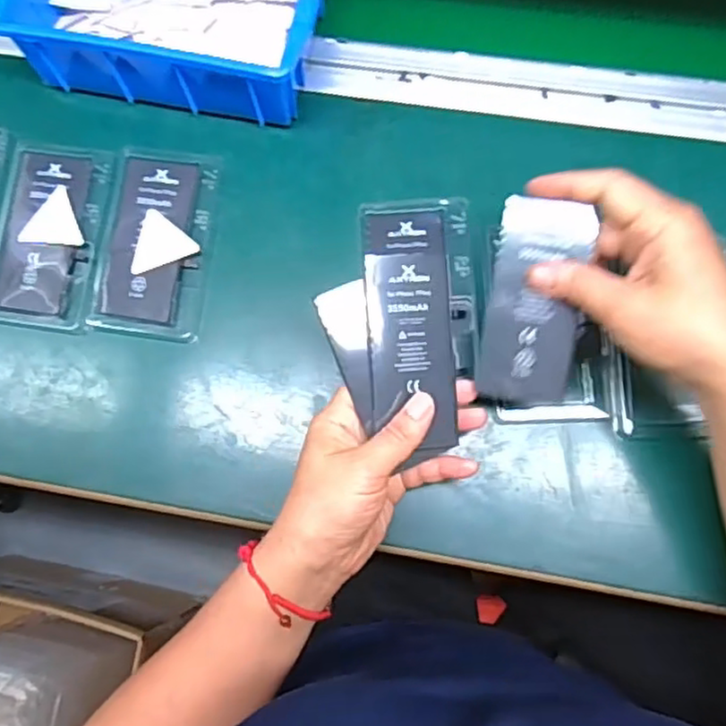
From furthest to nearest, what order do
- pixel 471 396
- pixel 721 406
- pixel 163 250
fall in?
pixel 163 250
pixel 471 396
pixel 721 406

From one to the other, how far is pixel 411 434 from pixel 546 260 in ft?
0.396

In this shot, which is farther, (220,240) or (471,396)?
(220,240)

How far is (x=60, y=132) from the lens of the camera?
1.524 feet

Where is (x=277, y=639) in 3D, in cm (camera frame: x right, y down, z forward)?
(-4.8, 15.3, 36.3)

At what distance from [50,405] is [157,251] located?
124mm

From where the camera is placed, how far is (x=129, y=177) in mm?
453

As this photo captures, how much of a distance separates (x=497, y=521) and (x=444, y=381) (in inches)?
3.97

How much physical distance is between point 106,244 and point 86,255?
0.61 inches

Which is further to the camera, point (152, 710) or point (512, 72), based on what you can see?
point (512, 72)

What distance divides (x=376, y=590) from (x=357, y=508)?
0.712 feet

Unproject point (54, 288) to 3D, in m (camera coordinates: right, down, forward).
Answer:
(-0.209, -0.050, 0.443)

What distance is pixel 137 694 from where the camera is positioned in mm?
360

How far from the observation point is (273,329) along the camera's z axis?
0.439m

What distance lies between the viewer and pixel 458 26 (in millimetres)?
542

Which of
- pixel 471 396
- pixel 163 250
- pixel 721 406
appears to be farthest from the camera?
pixel 163 250

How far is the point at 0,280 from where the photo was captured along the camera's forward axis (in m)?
0.448

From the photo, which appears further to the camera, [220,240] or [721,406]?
[220,240]

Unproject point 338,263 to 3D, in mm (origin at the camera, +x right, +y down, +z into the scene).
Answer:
(-17, -65, 442)

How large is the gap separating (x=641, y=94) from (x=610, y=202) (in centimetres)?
16.9

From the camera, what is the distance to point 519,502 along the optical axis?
0.420m

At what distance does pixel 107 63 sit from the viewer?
428 millimetres

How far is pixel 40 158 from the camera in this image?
1.498 ft
